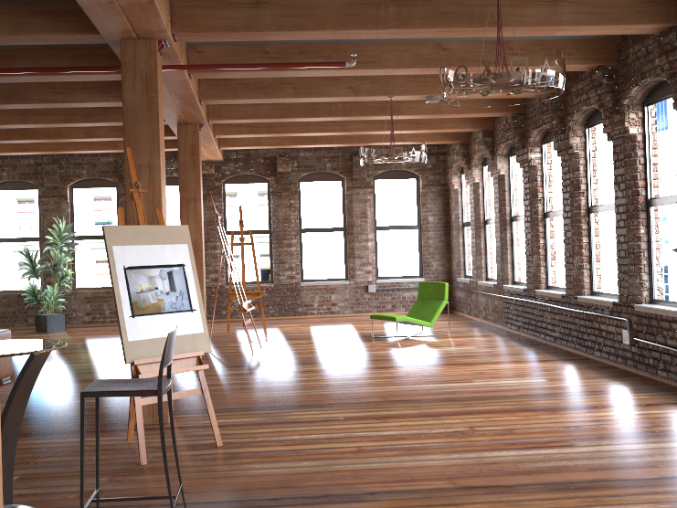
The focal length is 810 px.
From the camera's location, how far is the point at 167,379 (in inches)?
164

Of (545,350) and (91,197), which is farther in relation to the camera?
(91,197)

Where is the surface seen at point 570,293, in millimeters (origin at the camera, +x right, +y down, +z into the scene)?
(2805, 479, 9896)

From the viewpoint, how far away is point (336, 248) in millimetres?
16000

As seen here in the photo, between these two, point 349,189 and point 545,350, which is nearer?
point 545,350

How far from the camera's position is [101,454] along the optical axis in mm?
5516

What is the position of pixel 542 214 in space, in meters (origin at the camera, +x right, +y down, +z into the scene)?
(2.78, -0.54, 11.12)

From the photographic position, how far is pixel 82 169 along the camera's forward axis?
50.3 feet

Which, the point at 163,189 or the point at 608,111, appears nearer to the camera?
the point at 163,189

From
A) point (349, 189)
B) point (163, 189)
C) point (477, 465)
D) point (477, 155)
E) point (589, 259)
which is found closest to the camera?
point (477, 465)

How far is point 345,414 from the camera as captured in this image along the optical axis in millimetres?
6618

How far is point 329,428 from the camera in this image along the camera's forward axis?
242 inches

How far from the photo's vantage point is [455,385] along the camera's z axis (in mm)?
7829

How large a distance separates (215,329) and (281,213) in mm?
2890

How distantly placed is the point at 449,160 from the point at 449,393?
29.2 ft

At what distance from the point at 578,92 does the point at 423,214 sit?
6931mm

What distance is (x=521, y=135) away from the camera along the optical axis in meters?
11.2

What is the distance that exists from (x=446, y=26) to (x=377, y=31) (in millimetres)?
562

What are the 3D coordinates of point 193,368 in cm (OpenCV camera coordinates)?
(-100, 79, 558)

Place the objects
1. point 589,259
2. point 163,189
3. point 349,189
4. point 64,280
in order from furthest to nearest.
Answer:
point 349,189 > point 64,280 > point 589,259 > point 163,189

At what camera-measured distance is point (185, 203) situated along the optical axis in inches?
424

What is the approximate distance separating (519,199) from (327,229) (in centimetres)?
473

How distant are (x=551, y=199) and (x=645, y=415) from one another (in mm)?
5086
